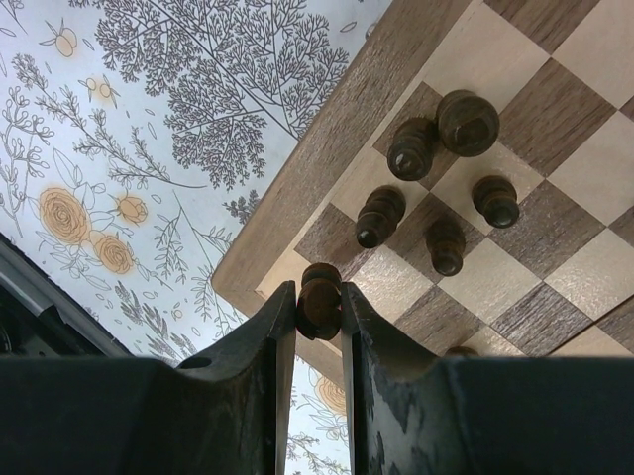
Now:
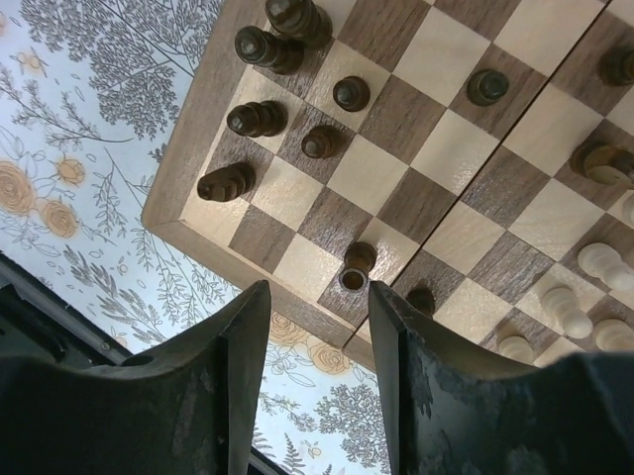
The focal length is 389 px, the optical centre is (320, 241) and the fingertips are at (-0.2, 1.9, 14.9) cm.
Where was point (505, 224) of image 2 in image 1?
out of view
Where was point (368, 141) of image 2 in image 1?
[498, 246]
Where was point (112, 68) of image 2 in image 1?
[193, 109]
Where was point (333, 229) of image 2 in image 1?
[435, 328]
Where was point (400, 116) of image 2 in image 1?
[545, 226]
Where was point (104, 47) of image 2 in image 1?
[187, 85]
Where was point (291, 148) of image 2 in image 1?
[404, 240]
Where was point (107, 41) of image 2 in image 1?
[191, 78]
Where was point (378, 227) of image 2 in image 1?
[489, 336]
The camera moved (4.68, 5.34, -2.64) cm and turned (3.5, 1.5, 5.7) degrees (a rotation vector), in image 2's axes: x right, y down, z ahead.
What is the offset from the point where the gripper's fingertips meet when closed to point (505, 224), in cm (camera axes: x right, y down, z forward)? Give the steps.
Match in image 1: out of view, so can't triangulate
Depth ≈ 18.7 cm
Right of the camera = (x − centre x) × depth / focal length = (505 − 320) × 18.7 / 389 = 8.9 cm
Down from the camera = (y − centre y) × depth / focal length = (224 − 241) × 18.7 / 389 = -0.8 cm
Offset = (right, down, depth) − fingertips = (8.9, -0.8, 18.7) − (-0.2, 1.9, 14.9) = (9.1, -2.7, 3.8) cm
Between the fingers? no
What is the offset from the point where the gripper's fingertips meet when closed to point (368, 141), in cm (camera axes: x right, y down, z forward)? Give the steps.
Match in image 1: (498, 246)
Lens distortion: small
Corrected for the turn = (498, 246) rotated by (-3.5, -1.5, -5.7) degrees = (487, 253)
Disparity in x = 487 − 368 = 119 px
Pixels from centre = 487 − 320 = 167 px
Depth = (focal length × move right − pixels from centre × move ahead) / disparity = (389 × 4.68 − 167 × (-2.64)) / 119 = (1820.52 − (-440.88)) / 119 = 2261.4 / 119 = 19.0 cm
Right of the camera = (x − centre x) × depth / focal length = (368 − 320) × 19.0 / 389 = 2.3 cm
Down from the camera = (y − centre y) × depth / focal length = (141 − 241) × 19.0 / 389 = -4.9 cm
Offset = (right, down, depth) − fingertips = (2.3, -4.9, 19.0) − (-0.2, 1.9, 14.9) = (2.5, -6.8, 4.1) cm
Between the fingers? no
